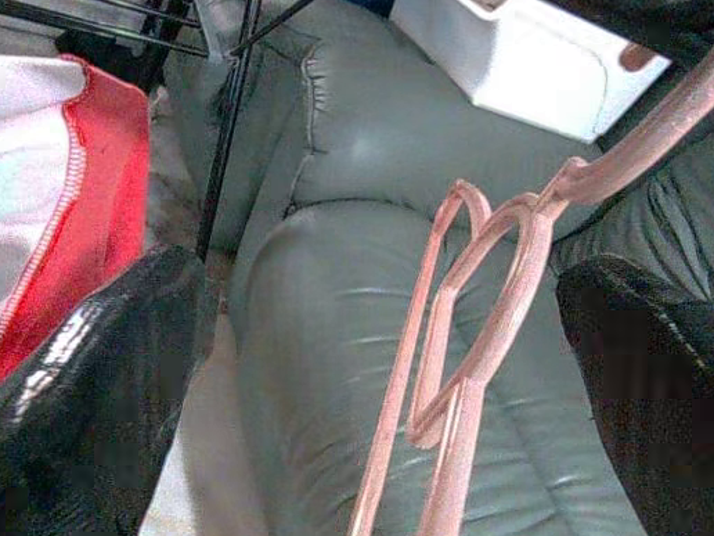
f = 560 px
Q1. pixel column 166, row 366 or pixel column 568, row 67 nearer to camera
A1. pixel column 166, row 366

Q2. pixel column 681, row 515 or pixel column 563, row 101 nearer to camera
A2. pixel column 681, row 515

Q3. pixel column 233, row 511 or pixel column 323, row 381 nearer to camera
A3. pixel column 323, row 381

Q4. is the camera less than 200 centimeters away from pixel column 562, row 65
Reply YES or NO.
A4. YES

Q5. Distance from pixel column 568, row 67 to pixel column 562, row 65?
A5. 1.1 centimeters

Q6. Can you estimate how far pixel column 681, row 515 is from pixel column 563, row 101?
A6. 84.7 centimeters

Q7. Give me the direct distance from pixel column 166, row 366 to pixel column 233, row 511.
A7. 80.0 centimeters

